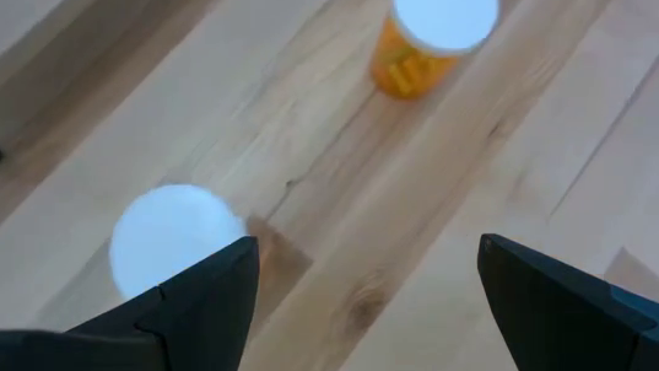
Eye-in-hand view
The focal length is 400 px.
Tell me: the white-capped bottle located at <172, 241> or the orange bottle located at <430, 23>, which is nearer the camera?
the white-capped bottle
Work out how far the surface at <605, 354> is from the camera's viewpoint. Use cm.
roughly 6.3 centimeters
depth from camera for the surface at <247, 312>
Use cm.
roughly 9.4 centimeters
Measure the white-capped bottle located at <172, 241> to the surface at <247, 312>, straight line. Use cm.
roughly 5.5 centimeters
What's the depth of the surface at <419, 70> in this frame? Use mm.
roughly 186 millimeters
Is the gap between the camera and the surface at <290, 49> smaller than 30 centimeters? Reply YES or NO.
YES
